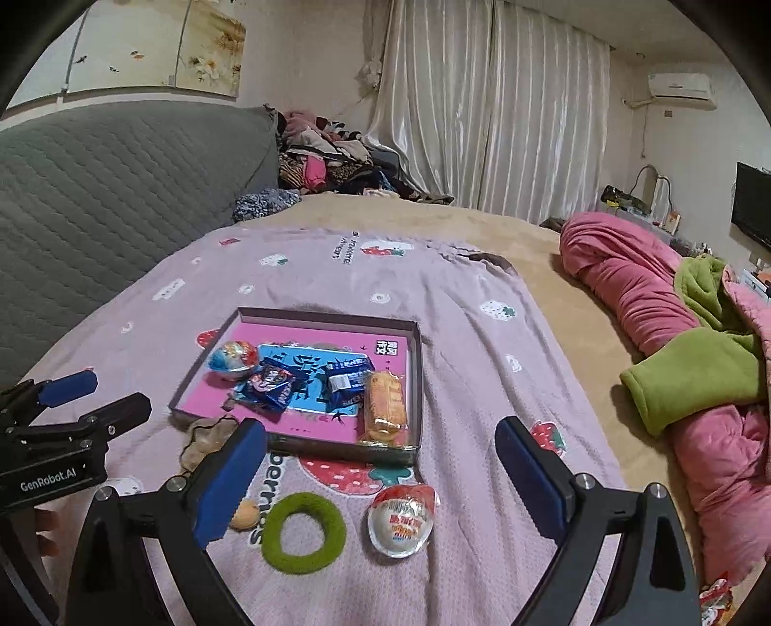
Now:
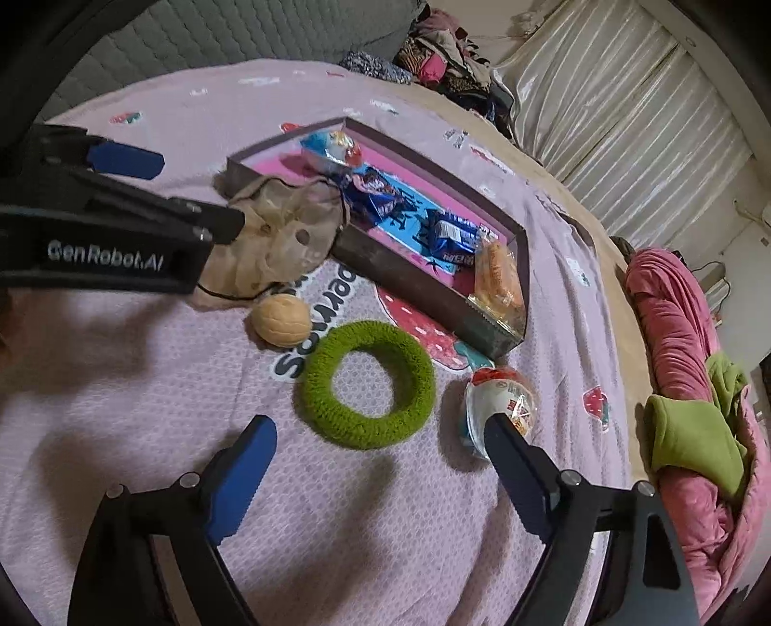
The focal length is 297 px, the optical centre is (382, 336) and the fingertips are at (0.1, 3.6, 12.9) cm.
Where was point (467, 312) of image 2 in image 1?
[365, 451]
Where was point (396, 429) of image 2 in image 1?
[328, 555]
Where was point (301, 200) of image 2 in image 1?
[218, 433]
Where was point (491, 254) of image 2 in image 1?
[369, 393]
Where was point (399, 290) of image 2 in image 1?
[315, 454]
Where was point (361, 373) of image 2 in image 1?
[299, 528]
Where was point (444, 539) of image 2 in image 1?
[387, 612]
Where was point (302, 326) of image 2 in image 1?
[251, 517]
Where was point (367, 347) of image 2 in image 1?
[297, 511]
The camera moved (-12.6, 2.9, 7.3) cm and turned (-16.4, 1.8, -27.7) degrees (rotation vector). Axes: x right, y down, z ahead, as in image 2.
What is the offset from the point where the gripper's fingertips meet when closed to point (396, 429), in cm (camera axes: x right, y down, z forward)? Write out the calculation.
In image 1: (328, 555)
Lens distortion: too large to triangulate
Estimated depth ≈ 14.7 cm
Right of the camera ≈ 0.7 cm
Down from the camera ≈ 4.8 cm
Offset = (right, down, depth) - fingertips = (0.7, 4.8, 14.7) - (0.1, 3.6, 12.9) = (0.6, 1.2, 1.8) cm
Between the fingers? maybe
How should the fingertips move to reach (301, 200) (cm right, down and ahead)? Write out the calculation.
In image 1: (218, 433)
Lens distortion: too large to triangulate
Estimated depth ≈ 16.6 cm
Right of the camera ≈ -5.1 cm
Down from the camera ≈ -8.5 cm
Offset = (right, down, depth) - fingertips = (-5.1, -8.5, 16.6) - (0.1, 3.6, 12.9) = (-5.2, -12.1, 3.7) cm
Between the fingers? no
